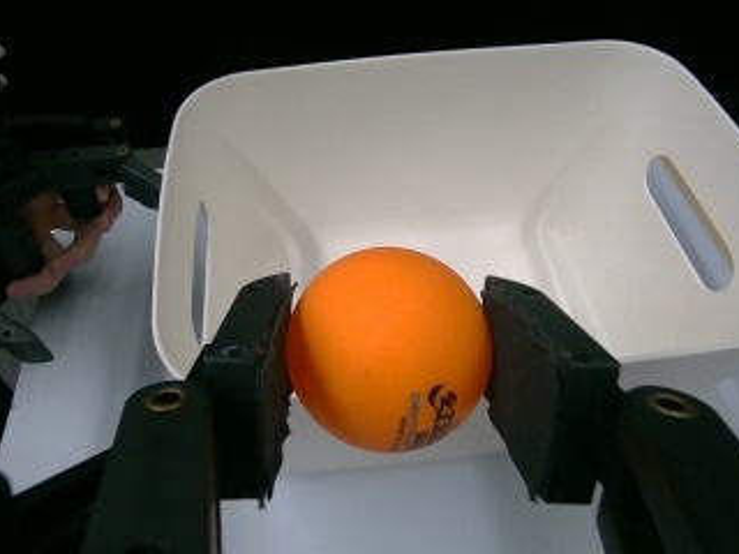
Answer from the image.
Locate the white bin and estimate the distance from the camera (millimetres). (590, 128), 320 mm
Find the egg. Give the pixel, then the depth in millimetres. I don't see the egg anywhere in the frame.
